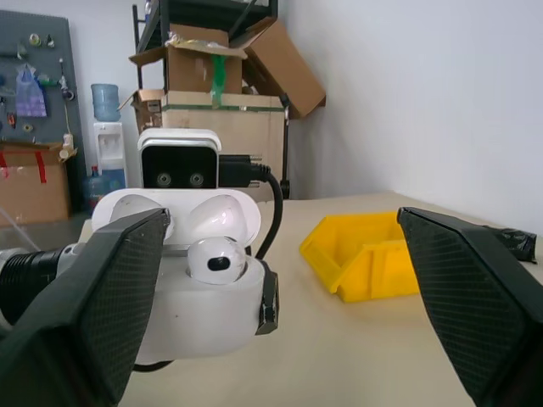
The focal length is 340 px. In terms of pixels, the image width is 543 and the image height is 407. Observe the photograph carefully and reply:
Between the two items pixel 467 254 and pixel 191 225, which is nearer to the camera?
pixel 467 254

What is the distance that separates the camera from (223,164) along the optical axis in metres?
0.20

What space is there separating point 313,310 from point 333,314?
0.02 metres

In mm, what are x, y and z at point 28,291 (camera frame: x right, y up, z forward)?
(-161, -59, 225)

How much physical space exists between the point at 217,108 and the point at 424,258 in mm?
1166

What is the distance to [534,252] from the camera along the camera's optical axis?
537 millimetres

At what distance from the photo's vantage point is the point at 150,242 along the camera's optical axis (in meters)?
0.09

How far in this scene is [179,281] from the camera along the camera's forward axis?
0.11 m

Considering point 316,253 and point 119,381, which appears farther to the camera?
point 316,253

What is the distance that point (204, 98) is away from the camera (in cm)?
115.5

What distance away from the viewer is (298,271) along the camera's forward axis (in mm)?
489

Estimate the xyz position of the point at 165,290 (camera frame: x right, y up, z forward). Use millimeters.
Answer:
(-30, -26, 101)

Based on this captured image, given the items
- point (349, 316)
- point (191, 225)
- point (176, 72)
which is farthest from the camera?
point (176, 72)

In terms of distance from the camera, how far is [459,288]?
0.238 ft

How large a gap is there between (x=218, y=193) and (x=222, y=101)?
107.5cm

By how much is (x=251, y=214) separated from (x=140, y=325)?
102 millimetres

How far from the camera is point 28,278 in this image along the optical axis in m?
0.23
